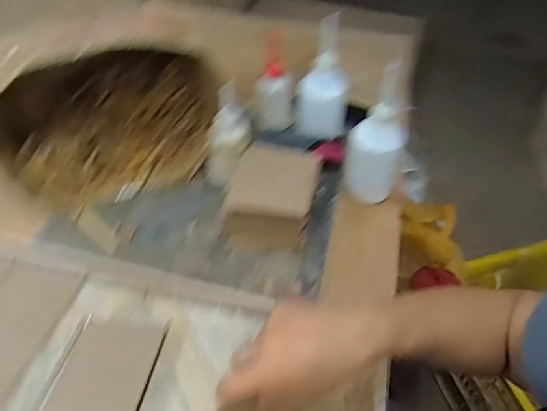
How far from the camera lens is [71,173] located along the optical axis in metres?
0.589

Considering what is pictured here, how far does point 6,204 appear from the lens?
1.837 feet

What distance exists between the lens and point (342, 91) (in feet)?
2.013

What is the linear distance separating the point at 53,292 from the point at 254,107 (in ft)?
1.374

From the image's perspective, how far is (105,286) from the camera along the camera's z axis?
0.503 m

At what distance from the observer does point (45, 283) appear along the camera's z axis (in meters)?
0.557

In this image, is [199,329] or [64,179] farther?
[64,179]

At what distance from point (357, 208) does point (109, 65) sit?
0.458 meters

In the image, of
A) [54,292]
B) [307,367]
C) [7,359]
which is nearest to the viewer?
[307,367]

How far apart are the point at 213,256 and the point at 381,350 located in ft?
0.876

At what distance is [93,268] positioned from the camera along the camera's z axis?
1.686 feet

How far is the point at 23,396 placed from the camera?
1.400ft

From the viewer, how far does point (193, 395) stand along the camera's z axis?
0.431 meters

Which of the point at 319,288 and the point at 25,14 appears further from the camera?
the point at 25,14

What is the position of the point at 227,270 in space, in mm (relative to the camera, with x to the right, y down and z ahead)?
(-60, 85, 527)

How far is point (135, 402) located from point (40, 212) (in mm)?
312

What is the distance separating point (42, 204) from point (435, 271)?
0.696 metres

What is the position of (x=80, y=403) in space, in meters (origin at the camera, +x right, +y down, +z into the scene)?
(-0.197, 0.202, 0.416)

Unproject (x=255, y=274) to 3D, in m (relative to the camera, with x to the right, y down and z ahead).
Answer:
(-0.023, 0.090, 0.531)

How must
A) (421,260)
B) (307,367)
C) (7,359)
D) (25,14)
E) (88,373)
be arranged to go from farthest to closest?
(25,14)
(421,260)
(7,359)
(88,373)
(307,367)

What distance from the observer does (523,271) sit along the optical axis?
1.064 metres

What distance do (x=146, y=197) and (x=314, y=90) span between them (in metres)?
0.309

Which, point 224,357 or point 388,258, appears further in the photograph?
point 388,258
